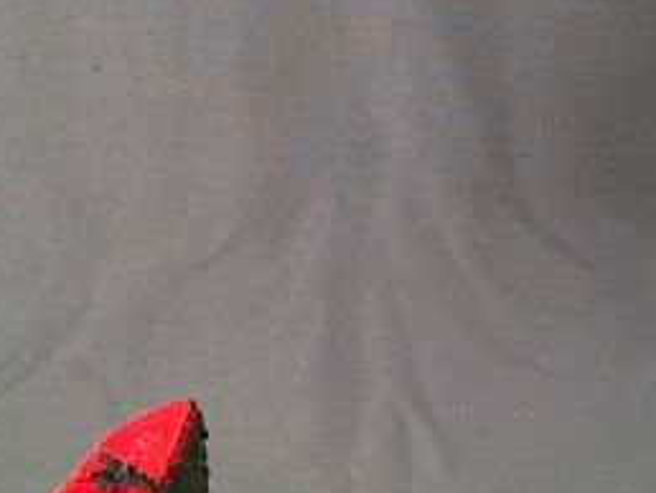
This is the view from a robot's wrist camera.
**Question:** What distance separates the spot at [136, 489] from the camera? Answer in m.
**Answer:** That's 0.08m.

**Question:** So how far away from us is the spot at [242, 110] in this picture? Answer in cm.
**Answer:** The spot at [242, 110] sits about 24cm away.

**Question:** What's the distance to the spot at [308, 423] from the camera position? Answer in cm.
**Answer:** That's 29cm.

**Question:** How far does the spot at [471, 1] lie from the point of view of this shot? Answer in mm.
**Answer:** The spot at [471, 1] sits about 216mm away.

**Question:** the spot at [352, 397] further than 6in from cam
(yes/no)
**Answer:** Yes

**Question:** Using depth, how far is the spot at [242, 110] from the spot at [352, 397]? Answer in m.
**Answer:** About 0.09m.

